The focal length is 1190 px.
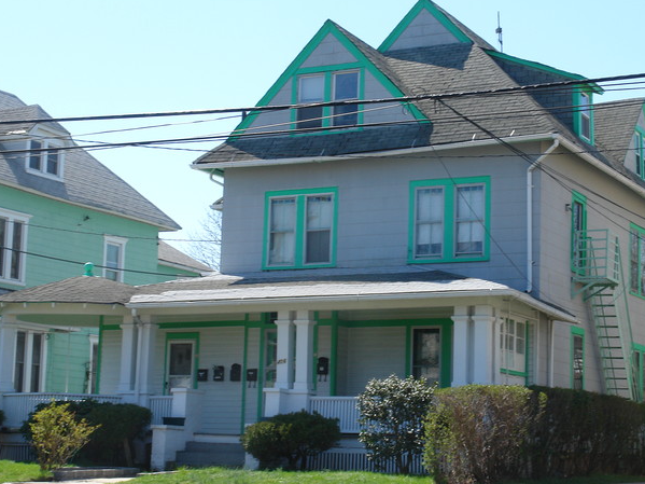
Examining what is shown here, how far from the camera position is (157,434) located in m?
24.2

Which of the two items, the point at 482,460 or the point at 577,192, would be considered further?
the point at 577,192

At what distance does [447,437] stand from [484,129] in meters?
8.56

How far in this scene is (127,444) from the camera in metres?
24.3

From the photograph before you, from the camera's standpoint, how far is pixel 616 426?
23.0 metres

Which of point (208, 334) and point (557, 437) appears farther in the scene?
point (208, 334)

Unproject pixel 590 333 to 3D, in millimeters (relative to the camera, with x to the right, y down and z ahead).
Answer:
(6307, 2158, 27697)

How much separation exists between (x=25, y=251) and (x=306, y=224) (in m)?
11.8

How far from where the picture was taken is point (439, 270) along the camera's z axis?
25.0 metres

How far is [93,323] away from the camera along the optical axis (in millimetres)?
28945

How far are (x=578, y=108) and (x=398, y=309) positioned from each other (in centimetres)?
583

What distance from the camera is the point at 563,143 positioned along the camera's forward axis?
80.1 ft

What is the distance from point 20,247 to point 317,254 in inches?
477

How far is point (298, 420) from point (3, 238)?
50.8 ft

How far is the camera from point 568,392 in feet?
68.2

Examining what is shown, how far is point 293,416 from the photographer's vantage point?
74.3 ft

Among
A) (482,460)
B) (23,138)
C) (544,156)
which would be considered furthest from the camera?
(23,138)

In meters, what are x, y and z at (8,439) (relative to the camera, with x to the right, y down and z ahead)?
(-6.65, 4.18, 25.90)

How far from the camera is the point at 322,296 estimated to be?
23214 millimetres

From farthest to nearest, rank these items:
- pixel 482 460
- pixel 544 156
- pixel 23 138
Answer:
1. pixel 23 138
2. pixel 544 156
3. pixel 482 460

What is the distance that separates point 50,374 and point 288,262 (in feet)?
40.5

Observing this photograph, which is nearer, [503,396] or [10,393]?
[503,396]

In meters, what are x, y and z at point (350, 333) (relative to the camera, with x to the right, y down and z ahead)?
(0.61, 1.99, 25.98)
